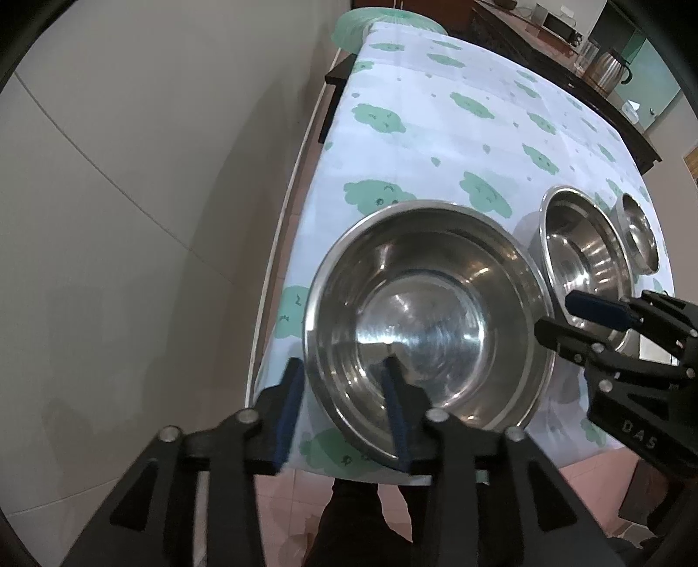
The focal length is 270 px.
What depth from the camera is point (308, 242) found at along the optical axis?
225mm

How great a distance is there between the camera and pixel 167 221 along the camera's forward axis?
34.5 cm

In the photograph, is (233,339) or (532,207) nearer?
(532,207)

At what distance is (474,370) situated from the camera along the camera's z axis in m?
0.191

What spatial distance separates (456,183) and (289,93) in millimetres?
814

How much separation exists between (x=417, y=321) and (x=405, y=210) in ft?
0.278

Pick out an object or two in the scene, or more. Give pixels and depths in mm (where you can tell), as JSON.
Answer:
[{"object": "wall", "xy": [131, 175], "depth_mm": 239}, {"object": "small steel bowl", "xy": [639, 233]}, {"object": "large steel bowl", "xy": [430, 314], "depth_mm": 201}, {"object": "steel kettle", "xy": [609, 70]}]

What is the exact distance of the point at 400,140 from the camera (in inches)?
9.96

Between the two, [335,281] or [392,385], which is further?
[335,281]

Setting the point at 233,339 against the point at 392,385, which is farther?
the point at 233,339

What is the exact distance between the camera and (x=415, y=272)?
202mm

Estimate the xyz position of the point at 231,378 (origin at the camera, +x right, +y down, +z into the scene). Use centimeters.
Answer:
(-31.2, 22.9, 69.5)

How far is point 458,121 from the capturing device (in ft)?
0.874

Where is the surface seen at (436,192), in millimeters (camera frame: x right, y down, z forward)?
(94, -105, 239)

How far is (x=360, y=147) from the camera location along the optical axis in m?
0.249

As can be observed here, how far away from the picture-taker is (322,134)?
1191mm

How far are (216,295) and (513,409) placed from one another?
585mm

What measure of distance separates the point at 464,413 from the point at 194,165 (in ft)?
1.695
